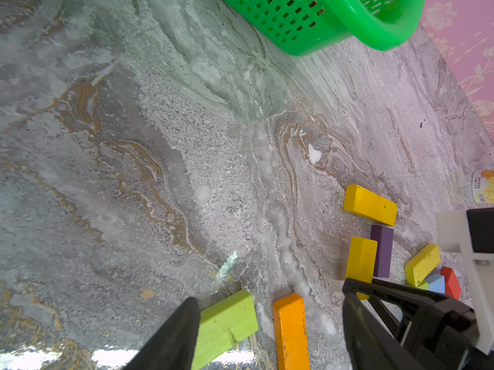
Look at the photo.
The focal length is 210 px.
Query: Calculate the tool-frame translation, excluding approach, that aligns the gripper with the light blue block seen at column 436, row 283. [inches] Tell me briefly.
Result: You'd move 10.6 inches to the right and 8.0 inches down.
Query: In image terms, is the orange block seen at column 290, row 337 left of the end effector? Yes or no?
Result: no
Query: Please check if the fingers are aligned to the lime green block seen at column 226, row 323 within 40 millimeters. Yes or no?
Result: no
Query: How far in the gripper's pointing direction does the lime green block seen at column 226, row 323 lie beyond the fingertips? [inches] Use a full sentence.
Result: The approach depth from the fingertips to the lime green block seen at column 226, row 323 is about 1.5 inches.
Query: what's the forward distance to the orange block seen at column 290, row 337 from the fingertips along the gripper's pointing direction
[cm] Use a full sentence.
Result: Depth-wise, along the approach, the orange block seen at column 290, row 337 lies in front of the fingers by 5.2 centimeters.
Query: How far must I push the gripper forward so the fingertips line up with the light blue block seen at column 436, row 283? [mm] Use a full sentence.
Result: Projected onto the approach axis, the distance from the fingertips to the light blue block seen at column 436, row 283 comes to 180 millimeters.
